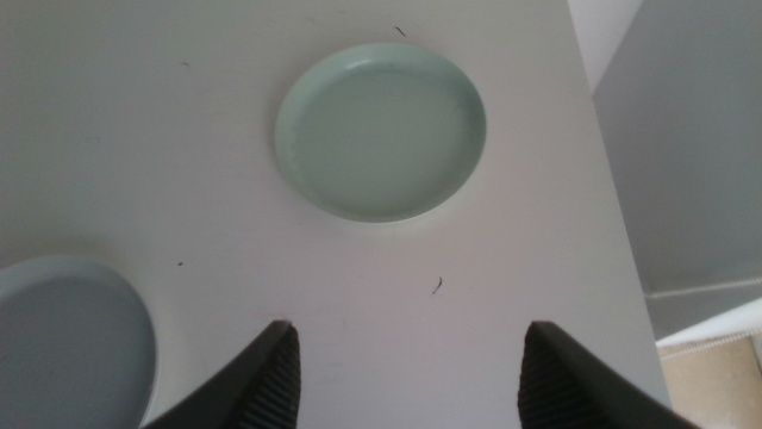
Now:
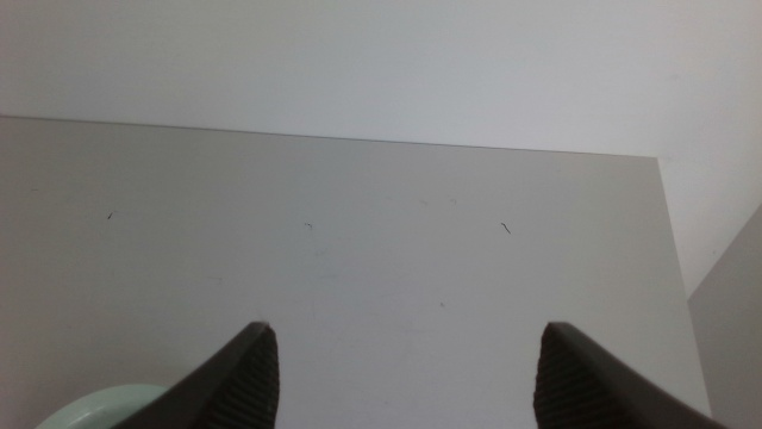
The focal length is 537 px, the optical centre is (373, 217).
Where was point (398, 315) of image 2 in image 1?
[286, 137]
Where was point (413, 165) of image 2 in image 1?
out of view
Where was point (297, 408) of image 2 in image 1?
[199, 246]
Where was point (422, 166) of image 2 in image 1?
out of view
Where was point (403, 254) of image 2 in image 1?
[281, 75]
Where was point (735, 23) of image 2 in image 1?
out of view
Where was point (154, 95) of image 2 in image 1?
out of view
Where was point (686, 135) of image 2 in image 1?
out of view
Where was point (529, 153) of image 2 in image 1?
out of view
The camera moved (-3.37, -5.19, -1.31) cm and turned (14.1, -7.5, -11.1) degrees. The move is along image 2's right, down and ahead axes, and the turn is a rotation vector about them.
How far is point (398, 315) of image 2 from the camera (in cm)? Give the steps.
Match in image 1: (286, 137)
Lens distortion: small
Corrected for the turn = (286, 137) rotated by (-14.1, 7.5, 11.1) degrees = (361, 261)
Disparity in y = 261 - 315 = -54 px
Pixels from centre = 261 - 217 = 44 px
Depth = (focal length * move down - pixels from centre * move ahead) / disparity = (537 * (-5.19) - 44 * (-1.31)) / (-54) = (-2787.03 - (-57.64)) / (-54) = -2729.39 / (-54) = 50.5 cm
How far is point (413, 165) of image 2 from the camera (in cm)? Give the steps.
Match in image 1: out of view, so can't triangulate
Depth by eye ≈ 63.6 cm
